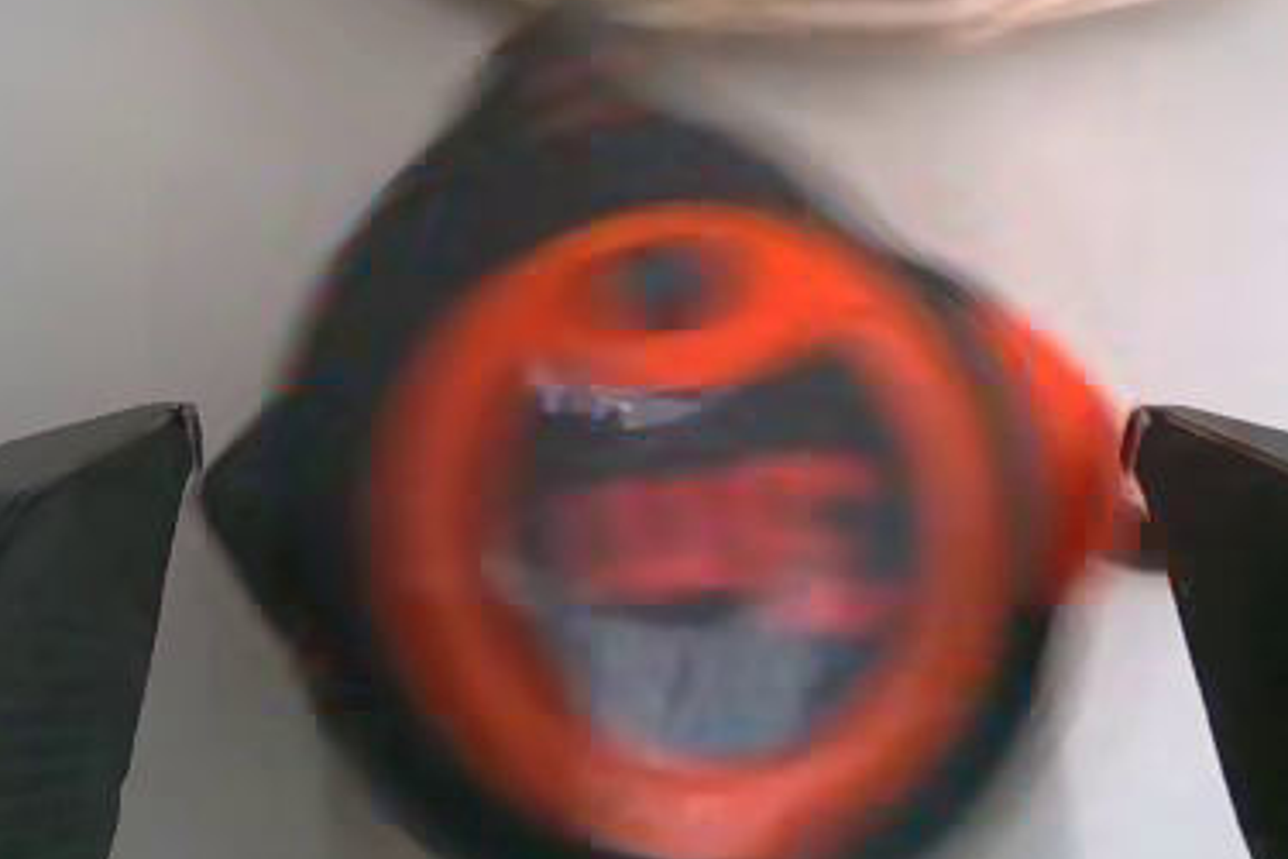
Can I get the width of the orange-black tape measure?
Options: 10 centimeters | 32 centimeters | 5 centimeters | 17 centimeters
5 centimeters

